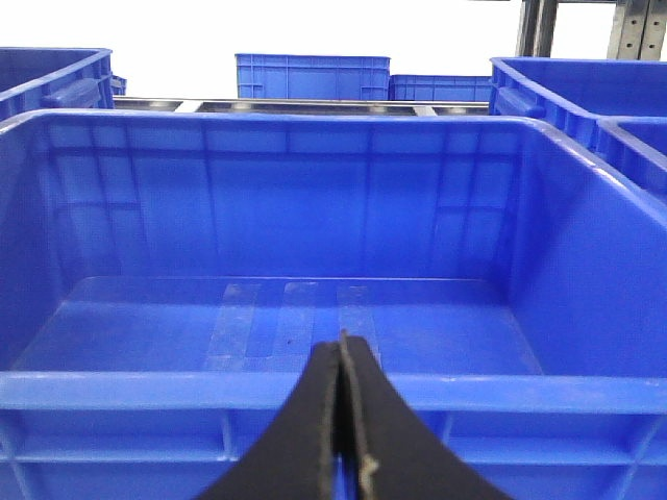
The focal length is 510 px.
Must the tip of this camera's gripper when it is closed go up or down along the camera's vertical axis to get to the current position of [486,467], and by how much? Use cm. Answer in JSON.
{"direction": "down", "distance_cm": 5.4}

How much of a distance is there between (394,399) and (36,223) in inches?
16.07

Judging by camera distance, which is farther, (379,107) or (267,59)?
(267,59)

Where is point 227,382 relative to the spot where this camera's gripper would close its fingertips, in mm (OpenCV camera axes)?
(-38, 16, 55)

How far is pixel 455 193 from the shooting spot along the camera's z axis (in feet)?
1.444

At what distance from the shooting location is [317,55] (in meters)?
1.168

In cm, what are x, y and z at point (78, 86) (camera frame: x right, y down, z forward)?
(-29.2, -17.2, 58.2)

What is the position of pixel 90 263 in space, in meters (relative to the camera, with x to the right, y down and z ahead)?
(-0.227, 0.022, 0.471)

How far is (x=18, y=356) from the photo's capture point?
38.0 centimetres

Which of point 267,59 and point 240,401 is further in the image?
point 267,59

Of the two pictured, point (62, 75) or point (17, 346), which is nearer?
point (17, 346)

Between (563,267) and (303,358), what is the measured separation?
0.646 feet

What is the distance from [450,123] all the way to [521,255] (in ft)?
0.403

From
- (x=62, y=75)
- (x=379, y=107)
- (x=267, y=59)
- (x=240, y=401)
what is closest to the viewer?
(x=240, y=401)

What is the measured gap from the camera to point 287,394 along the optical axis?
170mm

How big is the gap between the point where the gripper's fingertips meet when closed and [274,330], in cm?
30.8

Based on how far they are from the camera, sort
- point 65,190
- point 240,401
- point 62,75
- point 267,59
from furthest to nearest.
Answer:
1. point 267,59
2. point 62,75
3. point 65,190
4. point 240,401

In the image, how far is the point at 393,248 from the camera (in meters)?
0.465

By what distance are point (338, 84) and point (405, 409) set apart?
116.9 centimetres

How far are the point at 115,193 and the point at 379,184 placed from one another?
0.746 ft

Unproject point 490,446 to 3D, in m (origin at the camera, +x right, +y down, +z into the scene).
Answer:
(0.056, 0.076, 0.187)

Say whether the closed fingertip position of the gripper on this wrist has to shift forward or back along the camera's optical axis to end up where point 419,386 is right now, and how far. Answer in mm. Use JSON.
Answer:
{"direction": "forward", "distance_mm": 57}

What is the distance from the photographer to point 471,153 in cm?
42.5

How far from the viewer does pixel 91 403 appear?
165 millimetres

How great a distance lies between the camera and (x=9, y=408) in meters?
0.168

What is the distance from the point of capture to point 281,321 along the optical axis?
1.408 ft

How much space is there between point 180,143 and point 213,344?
6.50 inches
